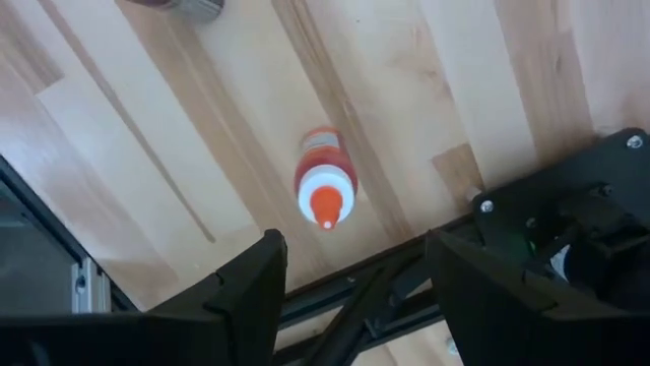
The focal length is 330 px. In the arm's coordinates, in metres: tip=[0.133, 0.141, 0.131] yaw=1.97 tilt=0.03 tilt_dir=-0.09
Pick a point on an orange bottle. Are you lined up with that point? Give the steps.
Orange bottle: at (326, 182)
Spot straight below the gripper: (349, 179)
Offset right in the image ≈ -0.011 m
Offset up in the image ≈ -0.001 m
Image right, in the arm's axes = (cos(yaw), sin(yaw)) = (cos(1.97), sin(1.97)) = (-0.389, 0.921)
Image up, in the arm's axes = (-sin(yaw), cos(yaw)) = (-0.921, -0.389)
Move = offset right · image right + offset up · image up = -0.011 · (-0.389, 0.921) + (-0.001) · (-0.921, -0.389) = (0.005, -0.010) m
Target = tip + move = (0.133, 0.141) + (0.005, -0.010) = (0.138, 0.131) m
Distance to move = √(0.005² + (-0.010)²) = 0.011 m
Lined up (within 0.02 m)? 0.011 < 0.02, so yes
